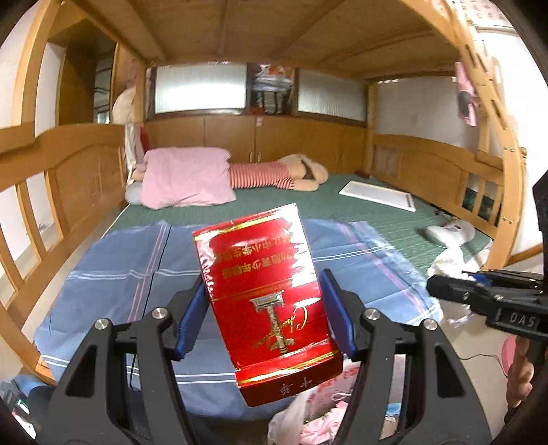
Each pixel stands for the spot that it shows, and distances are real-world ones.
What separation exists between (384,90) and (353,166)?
831 millimetres

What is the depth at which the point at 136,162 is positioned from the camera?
109.5 centimetres

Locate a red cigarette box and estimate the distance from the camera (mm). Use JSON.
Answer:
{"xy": [267, 308], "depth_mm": 98}

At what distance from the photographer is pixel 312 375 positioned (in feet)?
0.277

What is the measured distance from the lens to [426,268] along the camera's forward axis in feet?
1.807

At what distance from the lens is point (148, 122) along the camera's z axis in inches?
50.16

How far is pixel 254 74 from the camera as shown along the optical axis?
4.919 feet

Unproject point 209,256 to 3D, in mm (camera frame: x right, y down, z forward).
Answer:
(-27, 17, 100)

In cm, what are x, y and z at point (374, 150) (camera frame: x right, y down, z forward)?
(102.4, -65.9, 170.7)

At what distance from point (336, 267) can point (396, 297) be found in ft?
0.659

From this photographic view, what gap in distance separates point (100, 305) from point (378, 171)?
2.076 m

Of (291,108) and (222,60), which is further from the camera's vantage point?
(291,108)

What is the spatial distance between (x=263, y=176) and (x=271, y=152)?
0.414 metres

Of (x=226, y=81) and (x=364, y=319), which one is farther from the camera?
(x=226, y=81)

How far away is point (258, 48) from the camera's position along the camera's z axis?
3.524 feet

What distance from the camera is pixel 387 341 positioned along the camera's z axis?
56mm

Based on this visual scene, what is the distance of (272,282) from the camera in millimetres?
101
